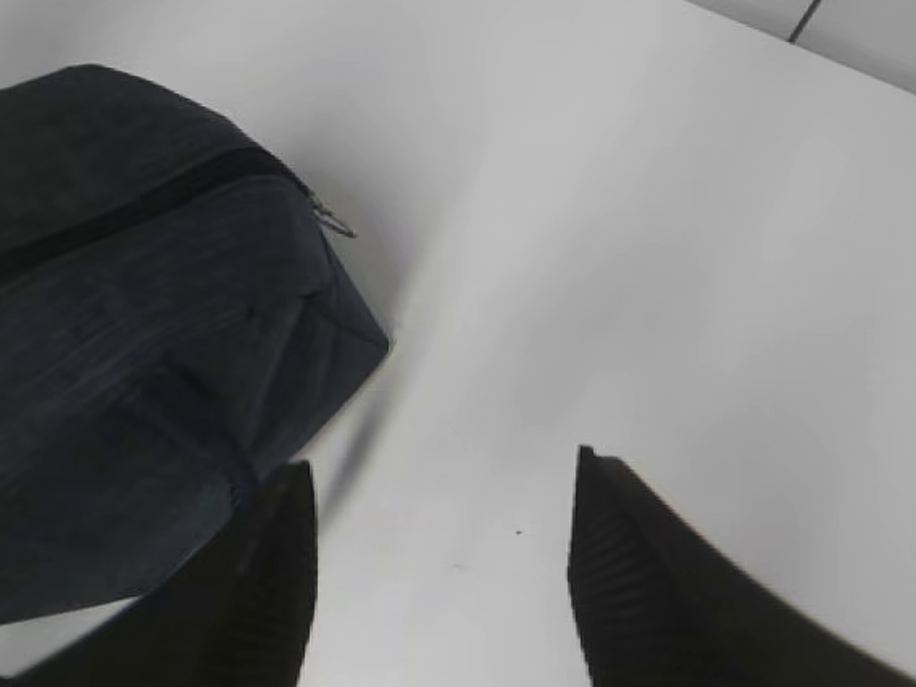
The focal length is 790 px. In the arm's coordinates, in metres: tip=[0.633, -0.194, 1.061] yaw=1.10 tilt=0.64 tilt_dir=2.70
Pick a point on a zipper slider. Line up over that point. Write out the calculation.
Zipper slider: pixel (333, 220)
Going straight down, the gripper lands at: (448, 518)
Gap right in the picture ≈ -0.060 m
Gap up in the picture ≈ 0.158 m
Picture right, in the arm's axes = (cos(yaw), sin(yaw)) = (cos(1.10), sin(1.10)) = (0.454, 0.891)
Picture up, in the arm's axes = (-sin(yaw), cos(yaw)) = (-0.891, 0.454)
Move = gap right × picture right + gap up × picture up = -0.060 × (0.454, 0.891) + 0.158 × (-0.891, 0.454) = (-0.168, 0.018) m
Target = tip + move = (0.633, -0.194) + (-0.168, 0.018) = (0.465, -0.176) m
Length of the move = √((-0.168)² + 0.018²) = 0.169 m
Lined up before the move (within 0.02 m)? 0.169 ≥ 0.02, so no
